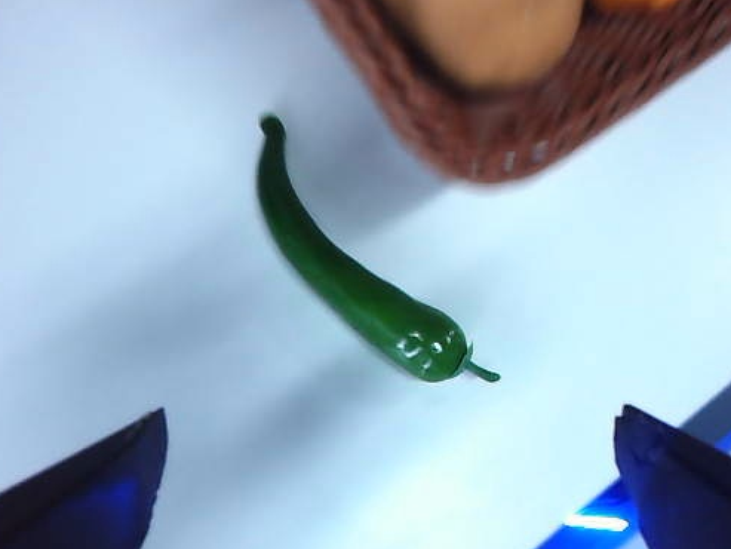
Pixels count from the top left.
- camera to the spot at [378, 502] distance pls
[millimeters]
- About 311 mm.
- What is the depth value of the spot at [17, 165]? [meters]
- It's about 0.342 m away.
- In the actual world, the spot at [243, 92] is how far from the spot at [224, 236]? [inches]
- Close to 3.0 in.
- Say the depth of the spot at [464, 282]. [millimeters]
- Close to 334 mm.
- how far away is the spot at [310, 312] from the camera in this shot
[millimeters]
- It's roughly 329 mm from the lens.
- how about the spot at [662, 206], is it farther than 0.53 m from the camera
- No
